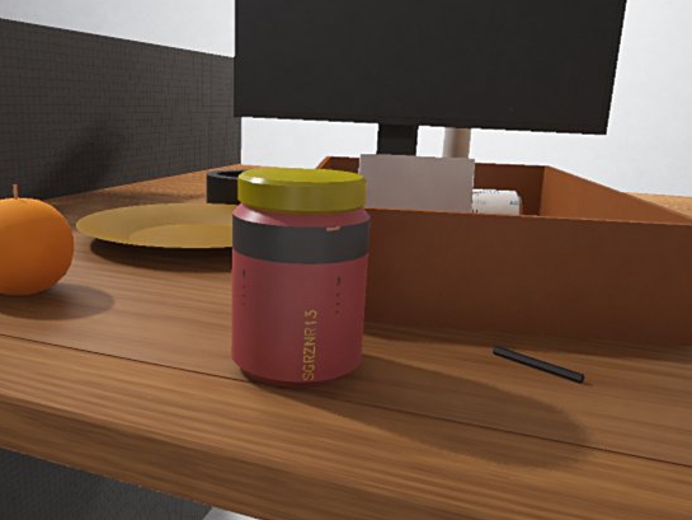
Depth estimate for the jar at column 299, row 275, please.

293 millimetres.

Find the distance between the surface at column 386, row 513 and the monitor at column 432, row 4.

774 millimetres.

Let me know whether the monitor at column 432, row 4 is farther from the camera than 480 millimetres.

Yes.

